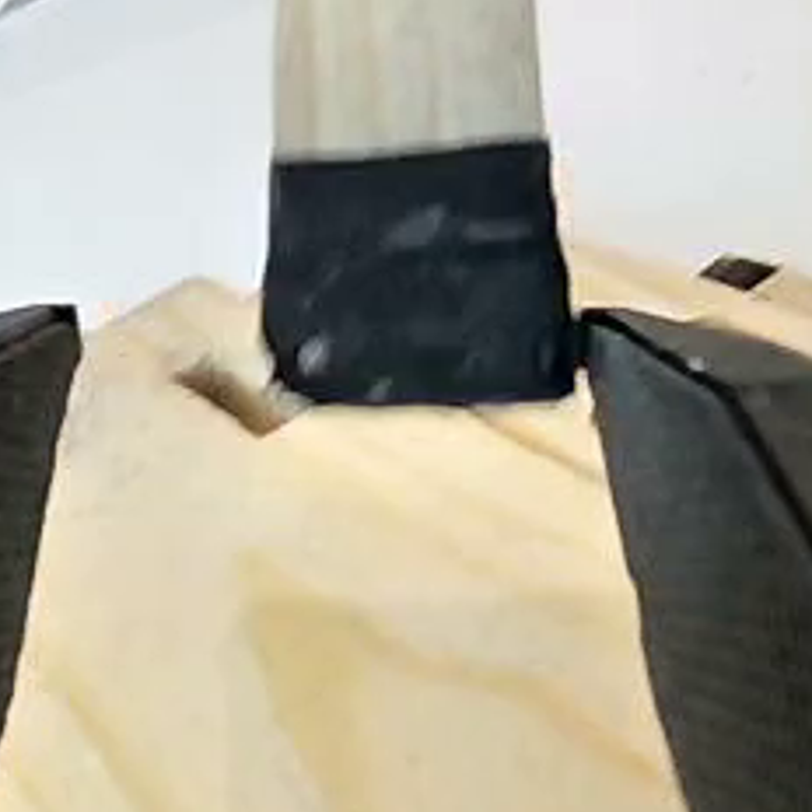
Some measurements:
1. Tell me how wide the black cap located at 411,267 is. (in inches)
Around 1.2 inches.
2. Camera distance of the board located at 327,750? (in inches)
Around 6.0 inches.
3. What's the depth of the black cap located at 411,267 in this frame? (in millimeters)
Around 109 millimeters.
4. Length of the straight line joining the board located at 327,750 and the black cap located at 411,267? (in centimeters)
Around 8.1 centimeters.
